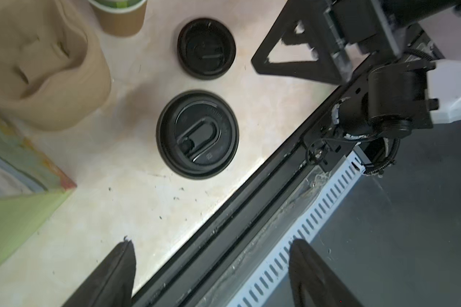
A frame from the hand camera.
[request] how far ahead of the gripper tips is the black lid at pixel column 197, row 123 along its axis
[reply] 15.7 cm
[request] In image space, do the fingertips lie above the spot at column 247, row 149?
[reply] no
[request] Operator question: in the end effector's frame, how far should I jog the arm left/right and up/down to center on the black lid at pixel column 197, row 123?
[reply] 1.1 cm left and 2.8 cm down
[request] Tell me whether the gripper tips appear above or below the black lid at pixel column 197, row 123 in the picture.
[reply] below
